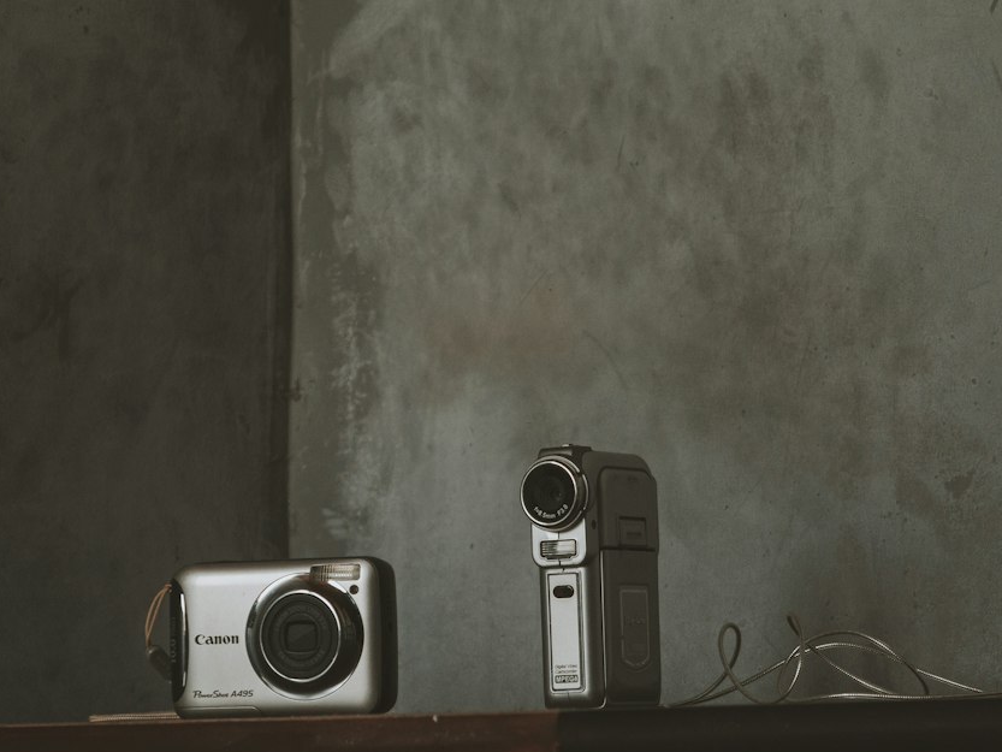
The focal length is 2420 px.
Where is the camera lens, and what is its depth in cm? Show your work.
Position in the image: (304, 637)
Endpoints: (278, 581), (328, 690)
Size in pixels = √((328 - 278)² + (690 - 581)²) = 120 px
Real size ≈ 4.8 cm
Distance from the camera = focal length · real size / size in pixels = 2420 · 4.8 / 120 = 96.8 cm
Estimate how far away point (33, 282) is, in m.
1.33
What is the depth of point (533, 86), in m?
1.34
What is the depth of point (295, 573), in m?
0.97
